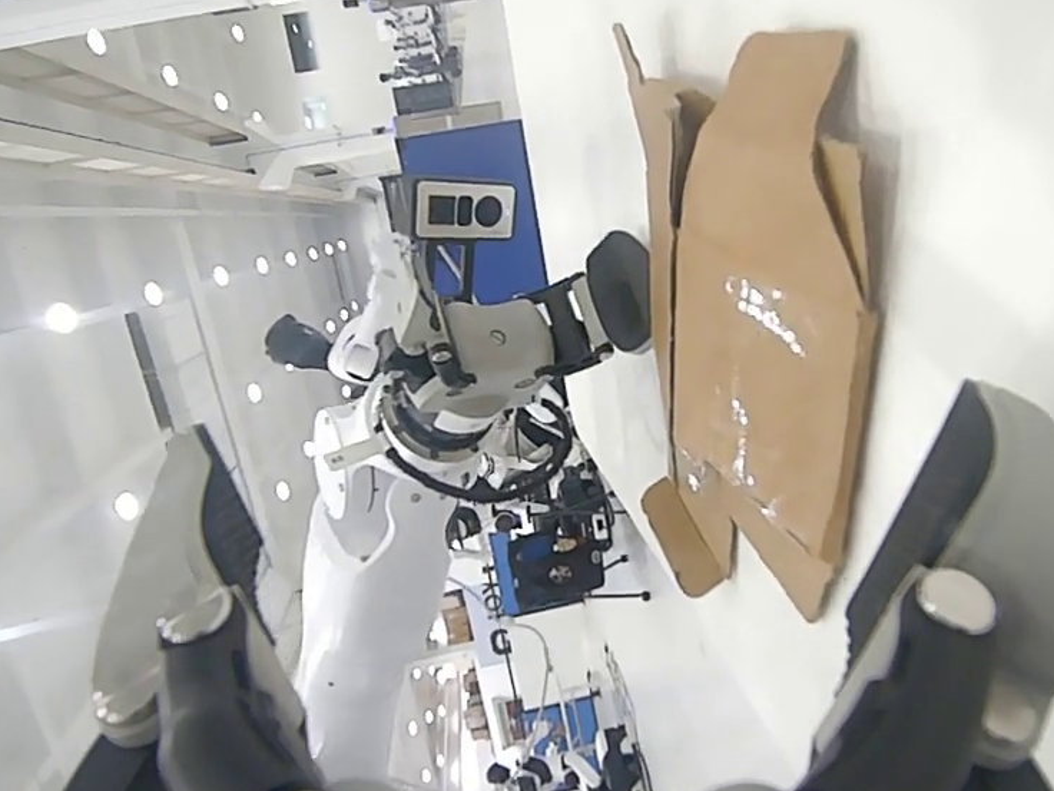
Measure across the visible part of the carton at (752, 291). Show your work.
Actual span ~ 16.6 cm
Opposite edges: (739, 53), (768, 567)
Apparent span = sqrt((768 - 739)**2 + (567 - 53)**2) = 515 px
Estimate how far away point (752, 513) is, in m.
0.25
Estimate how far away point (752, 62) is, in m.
0.19
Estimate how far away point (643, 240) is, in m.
0.35
